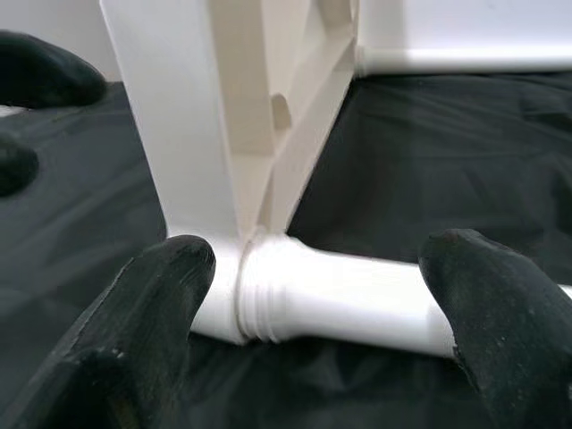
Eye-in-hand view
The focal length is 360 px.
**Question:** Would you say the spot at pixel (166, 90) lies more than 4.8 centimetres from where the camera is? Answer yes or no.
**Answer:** yes

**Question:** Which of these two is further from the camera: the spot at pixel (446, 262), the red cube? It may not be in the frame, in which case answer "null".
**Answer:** null

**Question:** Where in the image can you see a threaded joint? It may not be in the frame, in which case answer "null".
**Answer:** (260, 299)

